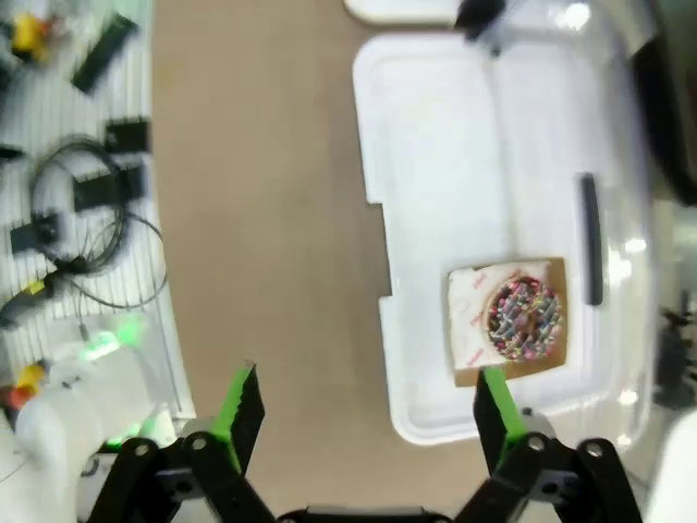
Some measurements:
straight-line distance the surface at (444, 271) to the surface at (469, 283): 3.1 centimetres
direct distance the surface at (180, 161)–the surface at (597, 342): 55.7 centimetres
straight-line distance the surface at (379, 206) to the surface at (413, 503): 38.3 centimetres
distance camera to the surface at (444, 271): 42.4 centimetres
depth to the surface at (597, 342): 43.3 centimetres
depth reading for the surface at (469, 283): 41.2 centimetres
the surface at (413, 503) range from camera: 45.8 centimetres
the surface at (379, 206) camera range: 42.4 centimetres
